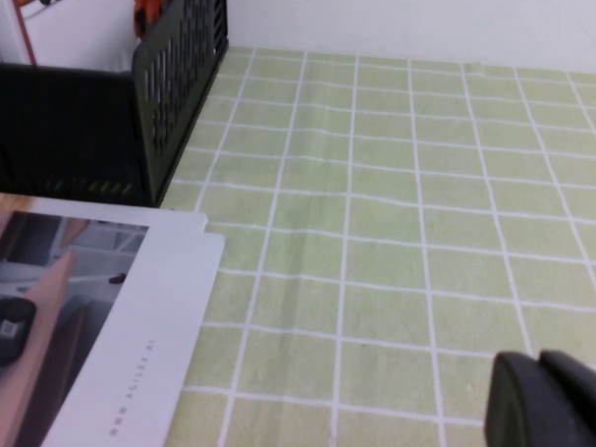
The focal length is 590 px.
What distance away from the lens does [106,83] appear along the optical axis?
0.994ft

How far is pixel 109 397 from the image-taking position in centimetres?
26.1

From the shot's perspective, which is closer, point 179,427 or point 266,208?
point 179,427

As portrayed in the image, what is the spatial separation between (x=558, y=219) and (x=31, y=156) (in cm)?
32.5

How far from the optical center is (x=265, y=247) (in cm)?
35.0

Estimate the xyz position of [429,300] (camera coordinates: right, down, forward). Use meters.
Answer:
(0.072, 0.042, 0.326)

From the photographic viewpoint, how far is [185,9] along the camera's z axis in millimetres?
387

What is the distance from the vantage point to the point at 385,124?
1.509 feet

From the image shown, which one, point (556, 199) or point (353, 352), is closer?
point (353, 352)

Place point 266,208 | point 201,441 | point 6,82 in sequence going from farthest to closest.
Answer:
1. point 266,208
2. point 6,82
3. point 201,441

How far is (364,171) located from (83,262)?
19.4 centimetres

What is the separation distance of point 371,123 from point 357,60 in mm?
104

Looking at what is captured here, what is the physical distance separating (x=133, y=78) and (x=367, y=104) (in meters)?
0.23

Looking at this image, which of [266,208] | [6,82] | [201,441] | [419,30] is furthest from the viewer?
[419,30]

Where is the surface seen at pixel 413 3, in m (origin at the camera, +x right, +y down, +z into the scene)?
(0.099, -0.188, 0.513)

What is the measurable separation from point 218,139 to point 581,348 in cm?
26.9

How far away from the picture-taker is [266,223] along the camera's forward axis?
36.6cm

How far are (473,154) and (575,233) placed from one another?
9.4 centimetres

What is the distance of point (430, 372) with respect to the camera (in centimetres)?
29.1

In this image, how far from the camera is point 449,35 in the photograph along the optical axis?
0.53m

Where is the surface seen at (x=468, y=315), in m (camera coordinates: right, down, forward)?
(0.092, 0.050, 0.320)

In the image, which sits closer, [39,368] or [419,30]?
[39,368]

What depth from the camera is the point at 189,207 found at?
0.37 metres
